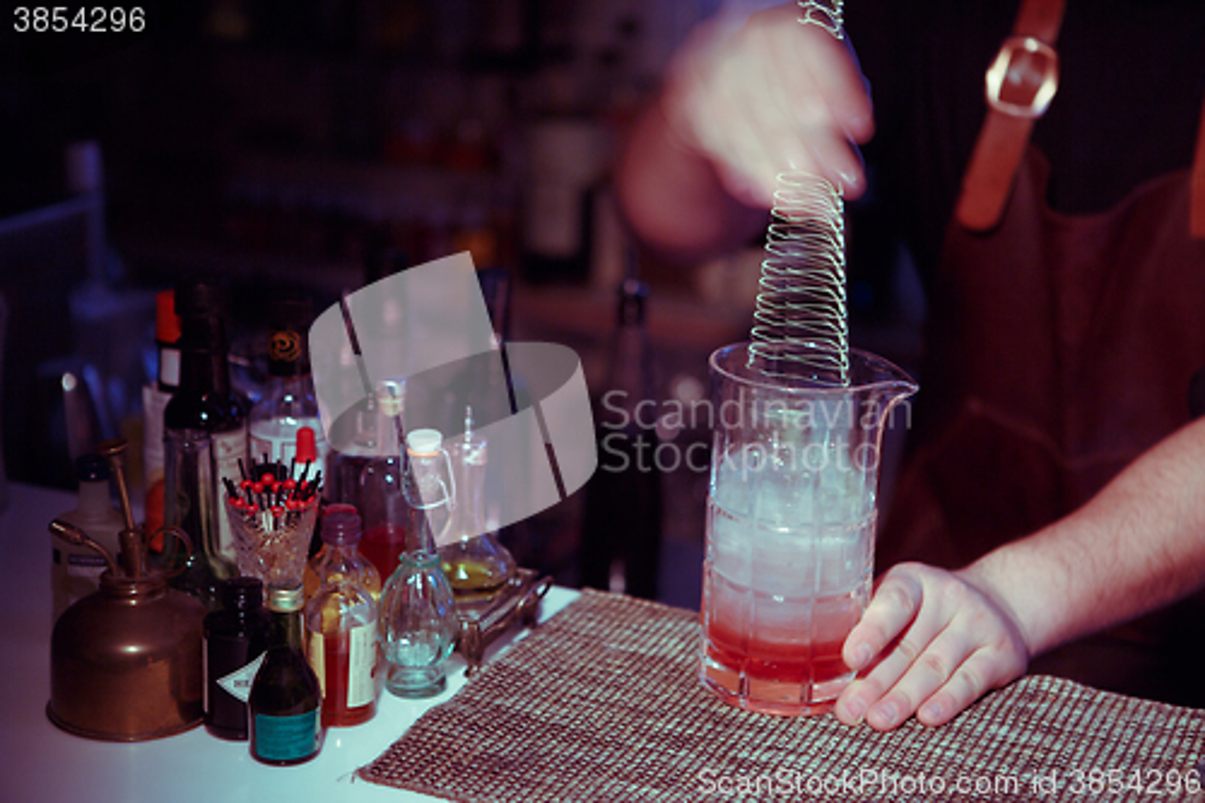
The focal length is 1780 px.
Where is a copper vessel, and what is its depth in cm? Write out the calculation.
Location: (126, 642)
Edge pixels: (124, 442), (128, 741)
Span in pixels = √((128 − 124)² + (741 − 442)²) = 299 px
Physical span ≈ 16.0 cm
Depth = focal length × physical span ÷ span in pixels = 1780 × 16.0 ÷ 299 = 95.3 cm
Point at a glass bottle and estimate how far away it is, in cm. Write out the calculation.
Location: (203, 440)
Edge pixels: (203, 280), (203, 601)
Span in pixels = 601 − 280 = 321 px
Physical span ≈ 19.0 cm
Depth = focal length × physical span ÷ span in pixels = 1780 × 19.0 ÷ 321 = 105.4 cm
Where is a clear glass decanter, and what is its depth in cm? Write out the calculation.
Location: (420, 579)
Edge pixels: (413, 695), (430, 430)
Span in pixels = √((430 − 413)² + (695 − 430)²) = 266 px
Physical span ≈ 14.9 cm
Depth = focal length × physical span ÷ span in pixels = 1780 × 14.9 ÷ 266 = 99.7 cm
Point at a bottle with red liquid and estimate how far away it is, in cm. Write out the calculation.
Location: (343, 628)
Edge pixels: (341, 512), (345, 724)
Span in pixels = √((345 − 341)² + (724 − 512)²) = 212 px
Physical span ≈ 11.5 cm
Depth = focal length × physical span ÷ span in pixels = 1780 × 11.5 ÷ 212 = 96.6 cm
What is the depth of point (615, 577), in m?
1.310
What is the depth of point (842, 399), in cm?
95.0
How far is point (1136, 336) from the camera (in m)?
1.382
